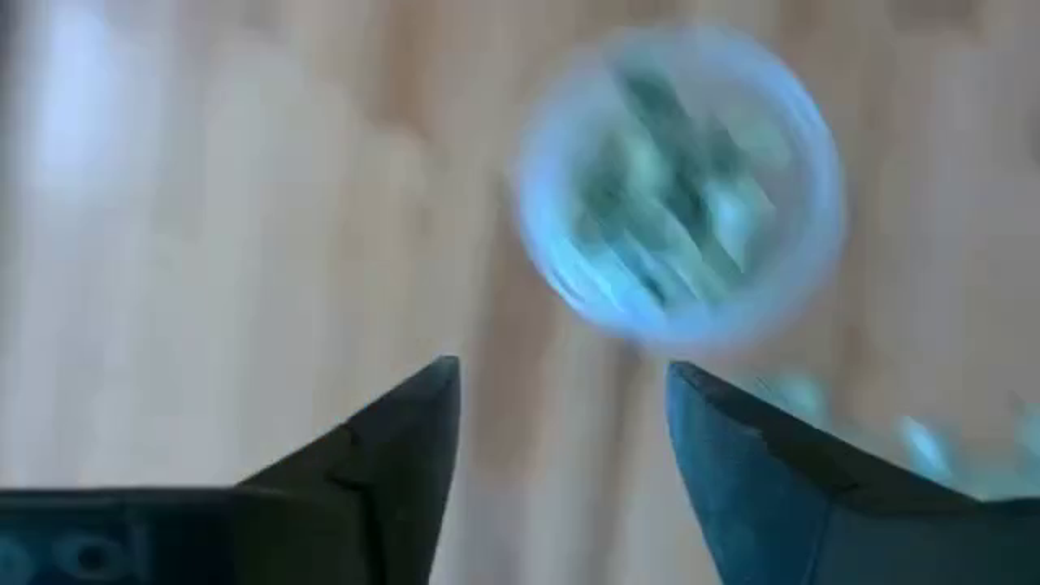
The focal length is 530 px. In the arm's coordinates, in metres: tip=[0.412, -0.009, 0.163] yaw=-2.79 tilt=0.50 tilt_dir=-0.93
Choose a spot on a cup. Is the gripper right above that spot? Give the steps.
Cup: pixel (680, 186)
Where the gripper would land: (594, 376)
Error right in the image: about 0.045 m
Error up in the image: about 0.095 m
Image right, in the arm's axes = (cos(yaw), sin(yaw)) = (cos(-2.79), sin(-2.79)) = (-0.939, -0.344)
Image up, in the arm's axes = (-sin(yaw), cos(yaw)) = (0.344, -0.939)
Move = error right * image right + error up * image up = 0.045 * (-0.939, -0.344) + 0.095 * (0.344, -0.939) = (-0.010, -0.105) m
New position = tip + move = (0.412, -0.009) + (-0.010, -0.105) = (0.402, -0.114) m
Length of the move = sqrt((-0.010)^2 + (-0.105)^2) = 0.105 m
Lined up (within 0.02 m)? 0.105 >= 0.02, so no
